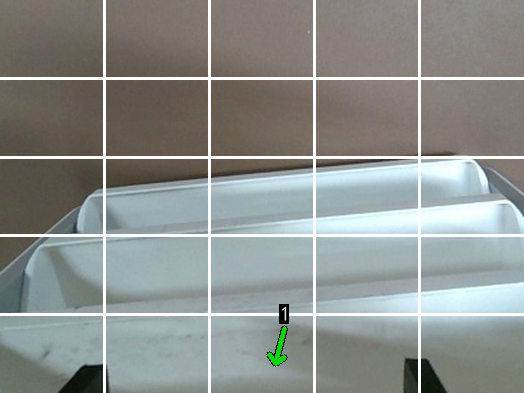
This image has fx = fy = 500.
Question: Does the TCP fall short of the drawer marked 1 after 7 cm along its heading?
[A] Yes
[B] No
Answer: [B] No

